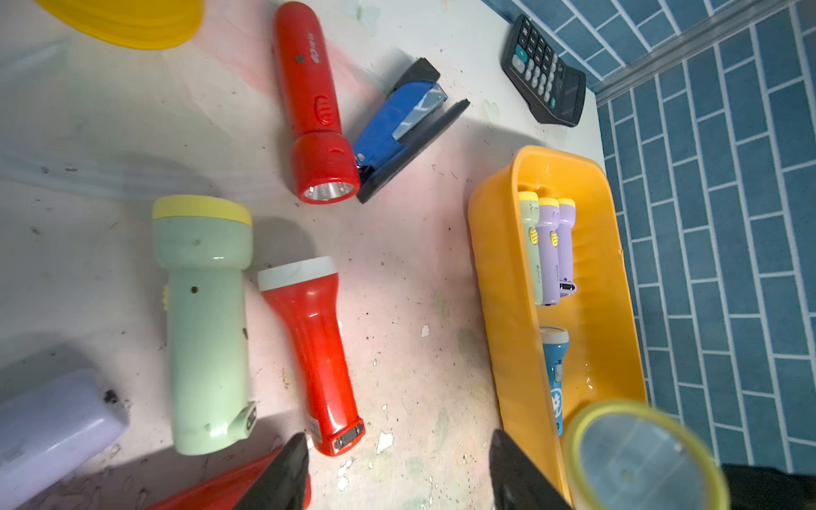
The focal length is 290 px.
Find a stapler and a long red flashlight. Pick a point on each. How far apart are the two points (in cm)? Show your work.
Stapler: at (389, 144), depth ≈ 23.7 cm
Long red flashlight: at (298, 287), depth ≈ 16.6 cm
Gap in the image plane ≈ 11.9 cm
Depth gap = 23.7 − 16.6 = 7.1 cm
Straight-line distance = √(gap in the image plane² + depth gap²) = √(11.9² + 7.1²) = 13.9 cm
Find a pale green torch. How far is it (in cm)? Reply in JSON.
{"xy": [202, 227], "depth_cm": 14.1}
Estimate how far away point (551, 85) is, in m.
0.43
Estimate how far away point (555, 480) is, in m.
0.25
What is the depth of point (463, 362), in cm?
29.8
